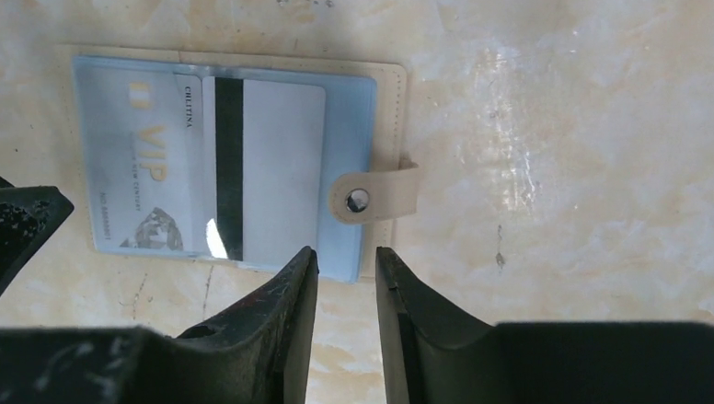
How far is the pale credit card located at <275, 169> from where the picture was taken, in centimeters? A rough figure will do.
18 cm
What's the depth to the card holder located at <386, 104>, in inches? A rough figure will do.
7 in
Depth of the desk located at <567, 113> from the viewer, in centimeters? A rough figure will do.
17 cm
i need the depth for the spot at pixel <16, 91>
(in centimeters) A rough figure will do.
19 cm
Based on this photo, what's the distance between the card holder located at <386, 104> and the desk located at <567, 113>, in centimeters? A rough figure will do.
8 cm
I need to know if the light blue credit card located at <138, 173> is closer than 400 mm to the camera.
Yes
